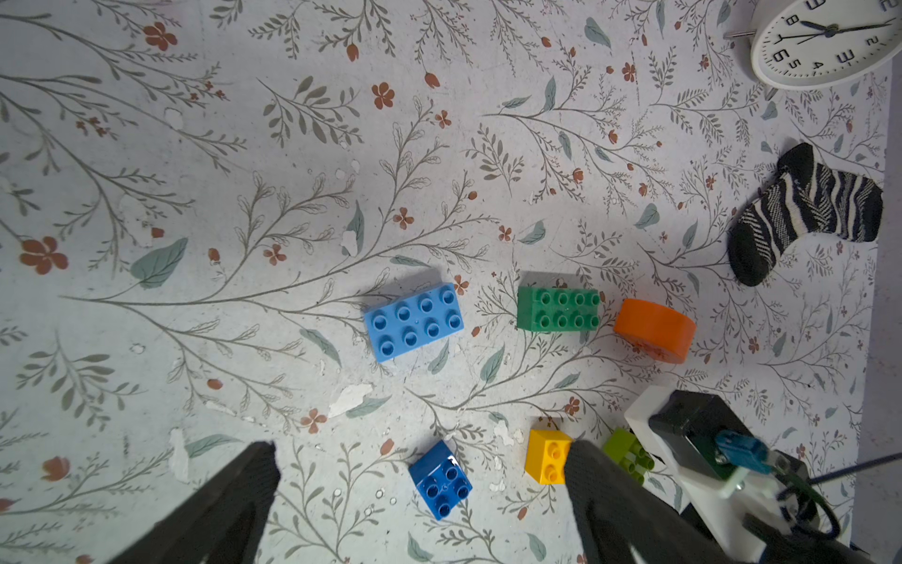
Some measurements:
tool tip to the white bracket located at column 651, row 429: 165 mm
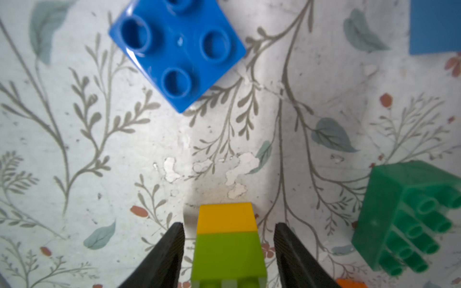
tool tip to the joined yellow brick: 12 mm
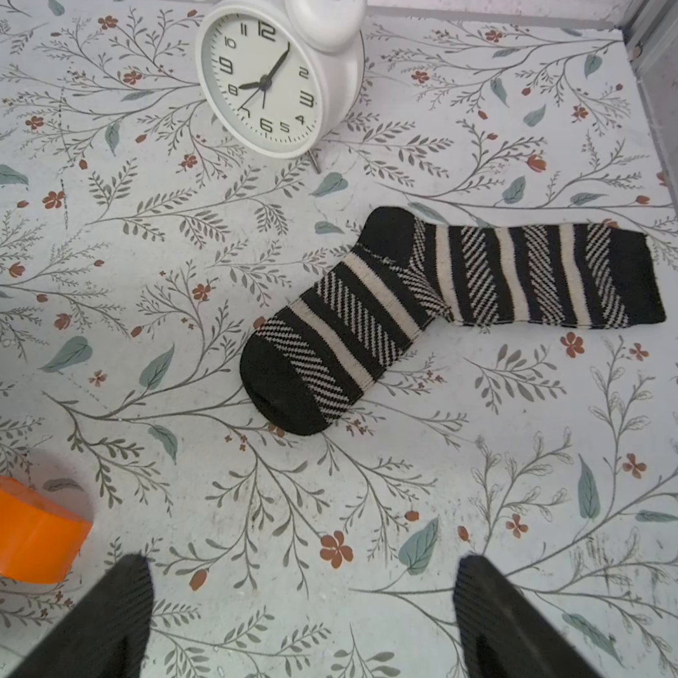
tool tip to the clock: 294 mm
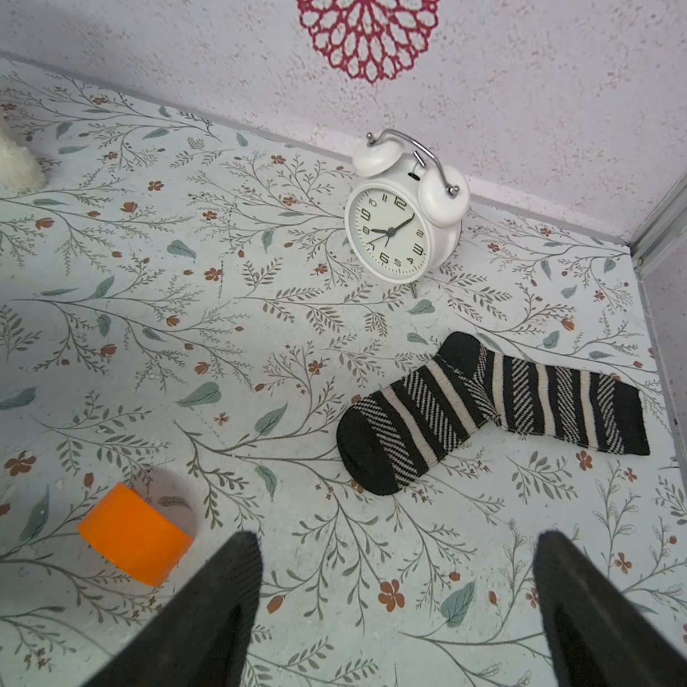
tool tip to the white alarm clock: 315 mm
